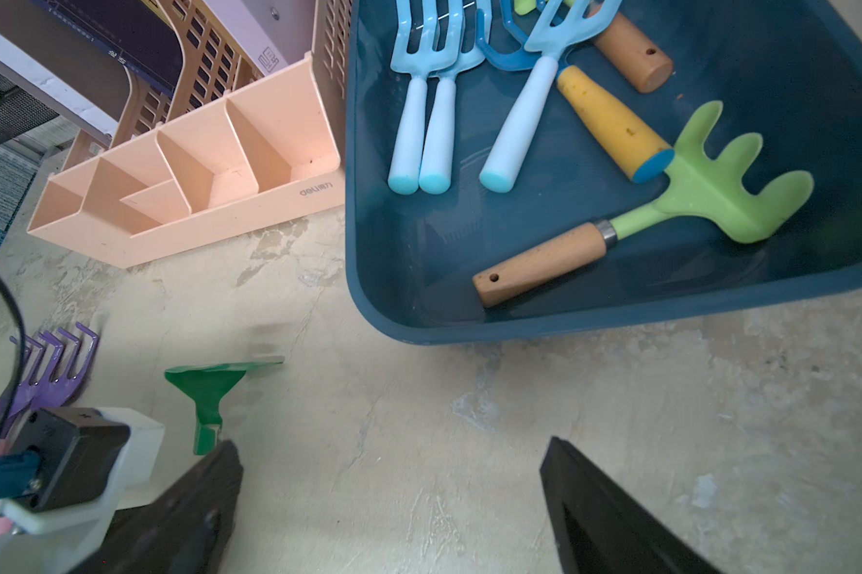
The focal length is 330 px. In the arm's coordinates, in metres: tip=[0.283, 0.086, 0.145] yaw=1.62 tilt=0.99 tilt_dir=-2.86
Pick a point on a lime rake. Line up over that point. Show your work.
Lime rake: pixel (718, 193)
Going straight down, the gripper lands at: (462, 467)
Error right in the picture ≈ 0.166 m
Error up in the picture ≈ 0.133 m
Picture right, in the arm's axes = (cos(yaw), sin(yaw)) = (cos(1.62), sin(1.62)) = (-0.049, 0.999)
Picture up, in the arm's axes = (-sin(yaw), cos(yaw)) = (-0.999, -0.049)
Move = error right * picture right + error up * picture up = 0.166 * (-0.049, 0.999) + 0.133 * (-0.999, -0.049) = (-0.141, 0.159) m
Target = tip + move = (0.283, 0.086) + (-0.141, 0.159) = (0.142, 0.245) m
Length of the move = sqrt((-0.141)^2 + 0.159^2) = 0.213 m
Already lined up (within 0.02 m)? 0.213 >= 0.02, so no
